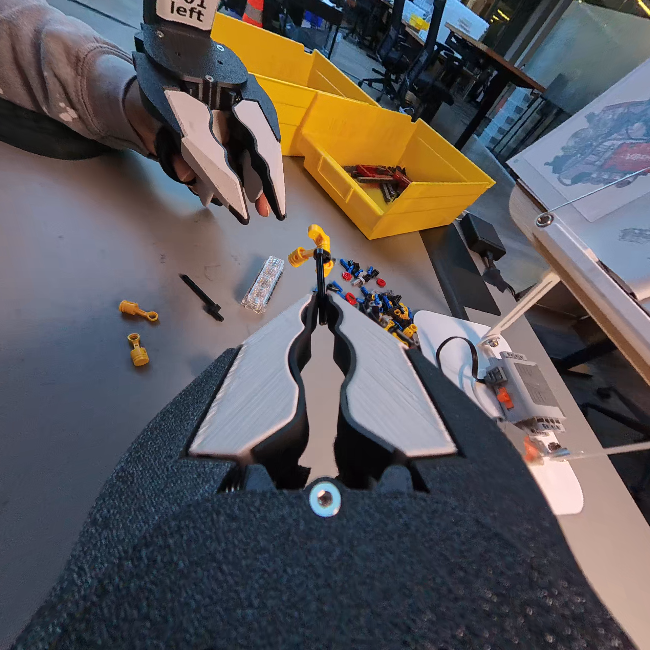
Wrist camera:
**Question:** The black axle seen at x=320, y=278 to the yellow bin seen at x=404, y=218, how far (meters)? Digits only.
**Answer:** 0.315

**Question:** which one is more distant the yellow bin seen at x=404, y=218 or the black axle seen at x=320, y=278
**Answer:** yellow bin

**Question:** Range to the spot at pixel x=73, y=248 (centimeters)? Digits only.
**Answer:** 23.0

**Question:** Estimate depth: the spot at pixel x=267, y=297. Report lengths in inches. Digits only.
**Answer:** 10.4

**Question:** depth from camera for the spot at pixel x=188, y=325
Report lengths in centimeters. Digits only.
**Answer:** 23.1

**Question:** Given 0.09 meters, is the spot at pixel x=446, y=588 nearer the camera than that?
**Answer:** yes

